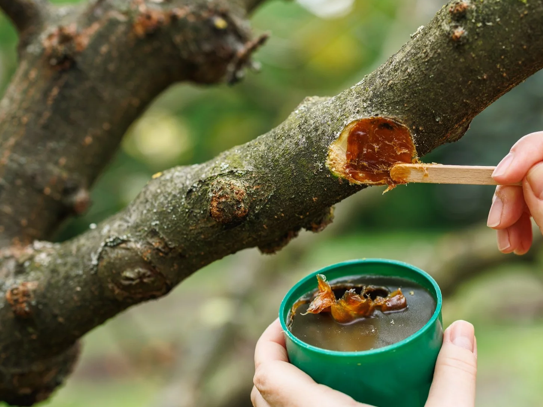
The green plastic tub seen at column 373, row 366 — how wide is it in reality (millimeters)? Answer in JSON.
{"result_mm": 80}

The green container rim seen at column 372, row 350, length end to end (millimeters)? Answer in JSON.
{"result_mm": 79}

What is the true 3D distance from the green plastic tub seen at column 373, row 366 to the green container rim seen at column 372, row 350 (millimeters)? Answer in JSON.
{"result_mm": 7}

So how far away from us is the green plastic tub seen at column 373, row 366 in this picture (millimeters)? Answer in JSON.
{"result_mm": 373}

